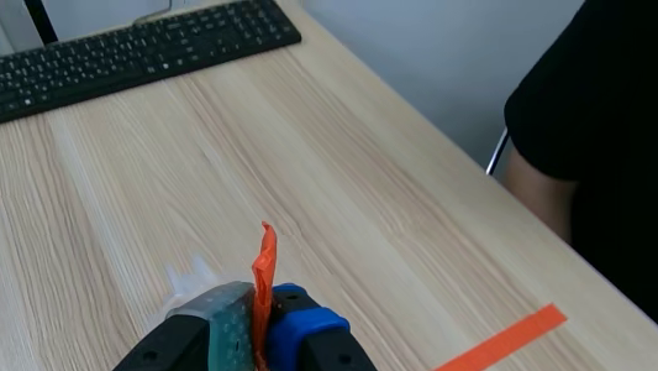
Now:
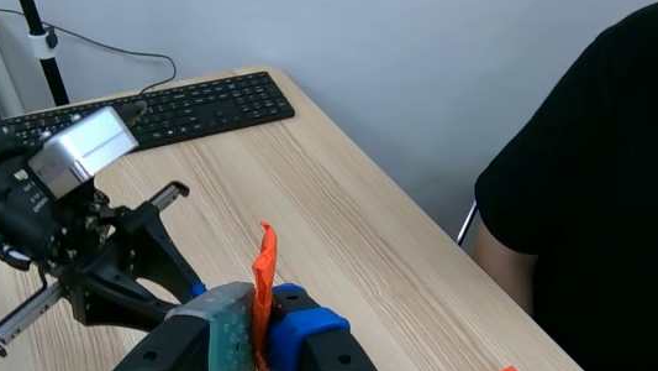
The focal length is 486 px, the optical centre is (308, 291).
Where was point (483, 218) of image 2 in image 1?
[515, 144]
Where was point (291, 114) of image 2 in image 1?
[298, 39]
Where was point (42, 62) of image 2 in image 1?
[26, 0]
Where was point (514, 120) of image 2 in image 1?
[549, 35]
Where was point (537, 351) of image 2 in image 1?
[581, 287]
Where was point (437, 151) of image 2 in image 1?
[462, 78]
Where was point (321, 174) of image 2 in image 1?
[333, 103]
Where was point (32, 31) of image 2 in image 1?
out of view
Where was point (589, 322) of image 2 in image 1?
[640, 253]
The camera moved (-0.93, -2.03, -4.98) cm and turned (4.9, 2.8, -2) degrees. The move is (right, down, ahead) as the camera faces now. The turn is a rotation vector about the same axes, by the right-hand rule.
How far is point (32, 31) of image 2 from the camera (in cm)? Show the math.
Same point in image 1: out of view, so can't triangulate
Depth by eye ~ 69.2 cm
